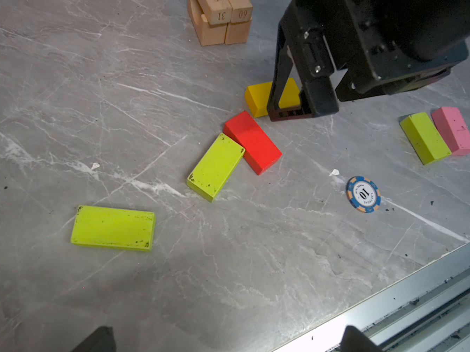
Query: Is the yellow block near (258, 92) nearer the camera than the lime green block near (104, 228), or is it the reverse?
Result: the lime green block
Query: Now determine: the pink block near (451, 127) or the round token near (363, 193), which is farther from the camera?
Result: the pink block
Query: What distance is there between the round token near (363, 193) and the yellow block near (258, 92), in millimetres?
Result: 156 millimetres
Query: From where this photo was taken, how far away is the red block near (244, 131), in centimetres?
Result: 24 centimetres
